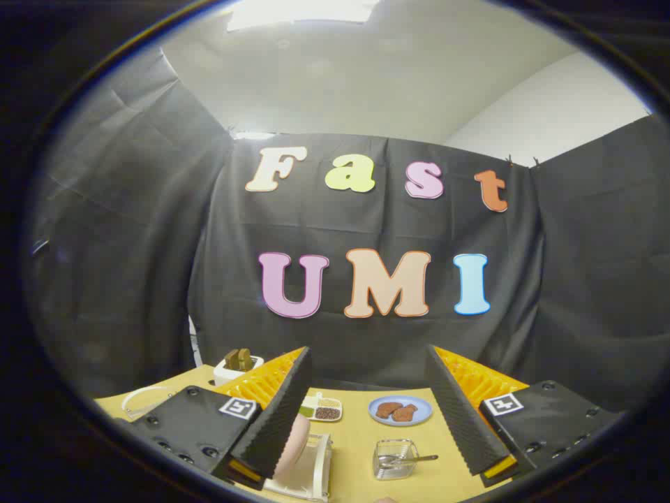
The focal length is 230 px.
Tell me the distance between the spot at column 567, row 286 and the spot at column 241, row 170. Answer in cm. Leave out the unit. 180.4
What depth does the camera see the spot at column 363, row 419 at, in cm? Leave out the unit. 50.7
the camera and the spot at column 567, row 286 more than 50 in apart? nope
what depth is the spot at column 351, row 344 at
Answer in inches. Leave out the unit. 34.3
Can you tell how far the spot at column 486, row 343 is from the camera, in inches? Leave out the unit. 30.0
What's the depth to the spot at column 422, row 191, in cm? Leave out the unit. 103.5
